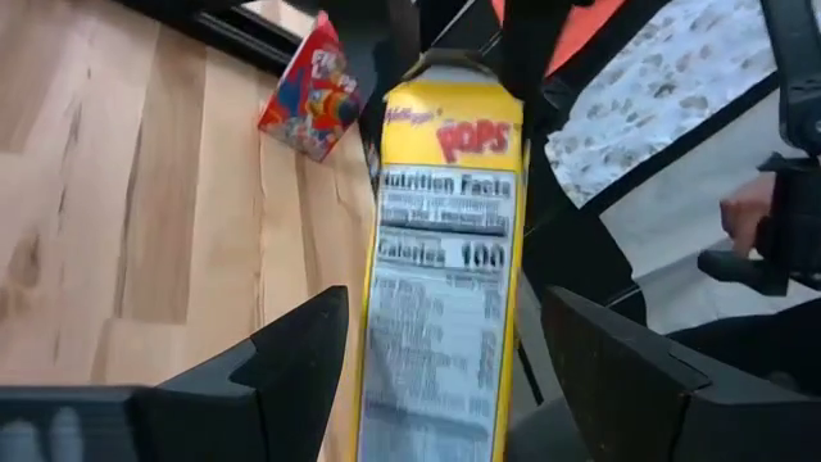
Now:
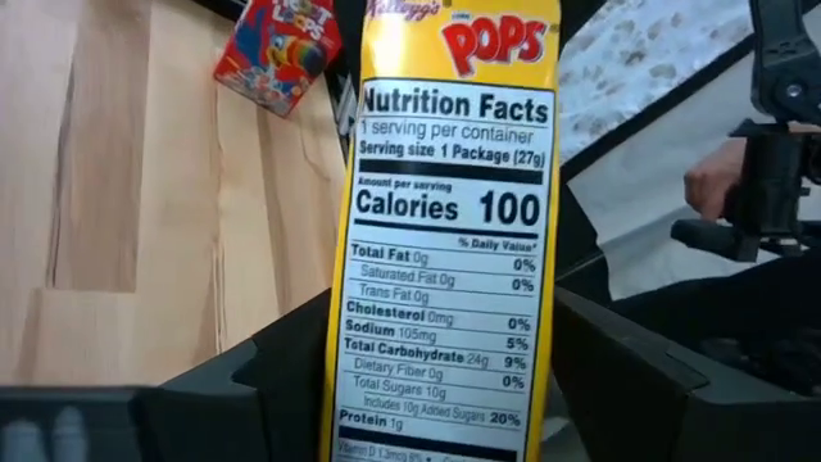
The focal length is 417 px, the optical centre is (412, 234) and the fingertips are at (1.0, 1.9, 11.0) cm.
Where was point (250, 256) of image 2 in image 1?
[288, 291]
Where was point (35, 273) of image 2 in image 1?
[105, 307]
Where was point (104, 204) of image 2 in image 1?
[163, 244]
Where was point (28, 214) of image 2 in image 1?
[102, 254]
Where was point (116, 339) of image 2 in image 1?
[169, 366]
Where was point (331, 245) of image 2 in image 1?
[360, 276]
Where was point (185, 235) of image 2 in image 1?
[231, 275]
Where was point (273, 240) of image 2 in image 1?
[309, 276]
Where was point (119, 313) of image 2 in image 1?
[173, 342]
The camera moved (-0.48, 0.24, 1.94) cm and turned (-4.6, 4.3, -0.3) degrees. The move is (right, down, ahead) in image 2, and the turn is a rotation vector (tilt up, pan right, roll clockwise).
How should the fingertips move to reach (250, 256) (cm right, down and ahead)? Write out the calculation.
Match in image 1: (288, 291)
Lens distortion: small
Corrected for the turn = (288, 291) rotated by (4.6, -4.3, 0.3) degrees = (254, 257)
Disparity in x = 254 - 250 = 4 px, too small to triangulate
Depth ≈ 30.2 cm
Right of the camera = (x - centre x) · depth / focal length = (250 - 412) · 30.2 / 417 = -11.7 cm
Down from the camera = (y - centre y) · depth / focal length = (256 - 234) · 30.2 / 417 = 1.6 cm
Offset = (right, down, depth) - fingertips = (-11.7, 1.6, 30.2) - (1.0, 1.9, 11.0) = (-12.7, -0.3, 19.2) cm
Between the fingers? no
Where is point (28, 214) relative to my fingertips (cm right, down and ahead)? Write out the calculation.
Match in image 1: (102, 254)
Lens distortion: small
Corrected for the turn = (102, 254) rotated by (4.6, -4.3, 0.3) degrees = (51, 219)
Disparity in x = 51 - 28 = 23 px
Pixels from centre = 51 - 412 = -361 px
Depth = (focal length · move right - pixels from centre · move ahead) / disparity = (417 · (-0.48) - (-361) · 1.94) / 23 = (-200.16 - (-700.34)) / 23 = 500.18 / 23 = 21.7 cm
Right of the camera ≈ -20.3 cm
Down from the camera ≈ -1.1 cm
Offset = (right, down, depth) - fingertips = (-20.3, -1.1, 21.7) - (1.0, 1.9, 11.0) = (-21.3, -3.0, 10.7) cm
Between the fingers? no
